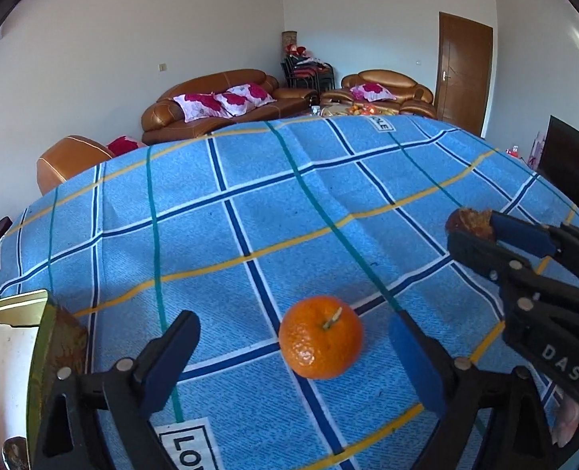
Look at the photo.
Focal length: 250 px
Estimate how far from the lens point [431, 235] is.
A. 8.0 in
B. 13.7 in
A
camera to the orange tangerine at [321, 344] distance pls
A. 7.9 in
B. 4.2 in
B
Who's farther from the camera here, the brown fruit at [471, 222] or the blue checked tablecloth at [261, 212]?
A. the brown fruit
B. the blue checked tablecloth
B
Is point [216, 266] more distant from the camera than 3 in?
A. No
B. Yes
B
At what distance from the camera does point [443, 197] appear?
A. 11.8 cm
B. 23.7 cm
B
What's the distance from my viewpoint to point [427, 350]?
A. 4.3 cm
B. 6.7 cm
B
